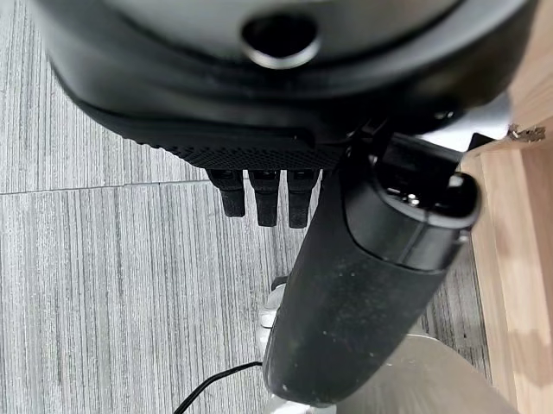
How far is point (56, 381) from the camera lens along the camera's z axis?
0.552 metres

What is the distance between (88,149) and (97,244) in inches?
8.74

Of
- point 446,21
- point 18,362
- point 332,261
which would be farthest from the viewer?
point 18,362

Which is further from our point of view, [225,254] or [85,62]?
[225,254]

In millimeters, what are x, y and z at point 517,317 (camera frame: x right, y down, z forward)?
(508, 224, 583)

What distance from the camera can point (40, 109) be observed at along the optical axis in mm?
613

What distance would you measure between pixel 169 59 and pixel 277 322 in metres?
0.088

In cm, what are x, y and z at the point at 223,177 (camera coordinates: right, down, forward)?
(-3.0, -1.8, 12.0)

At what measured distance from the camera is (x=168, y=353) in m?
0.580

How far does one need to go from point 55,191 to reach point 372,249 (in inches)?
30.22

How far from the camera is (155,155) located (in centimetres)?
61.8

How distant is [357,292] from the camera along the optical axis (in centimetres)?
6.7

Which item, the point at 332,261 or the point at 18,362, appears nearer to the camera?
the point at 332,261

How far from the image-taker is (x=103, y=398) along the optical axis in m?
0.558

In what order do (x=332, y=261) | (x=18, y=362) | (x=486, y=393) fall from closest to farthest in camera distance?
(x=332, y=261)
(x=486, y=393)
(x=18, y=362)

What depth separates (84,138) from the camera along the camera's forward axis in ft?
2.011

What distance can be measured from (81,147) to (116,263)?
0.925ft

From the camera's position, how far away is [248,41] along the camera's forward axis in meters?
0.044

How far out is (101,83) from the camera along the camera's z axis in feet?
0.158

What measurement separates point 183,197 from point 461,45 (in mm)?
635

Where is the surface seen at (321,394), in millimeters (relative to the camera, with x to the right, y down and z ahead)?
(12, 66, 98)

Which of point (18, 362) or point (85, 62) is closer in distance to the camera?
point (85, 62)

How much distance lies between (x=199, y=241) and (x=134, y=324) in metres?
0.226
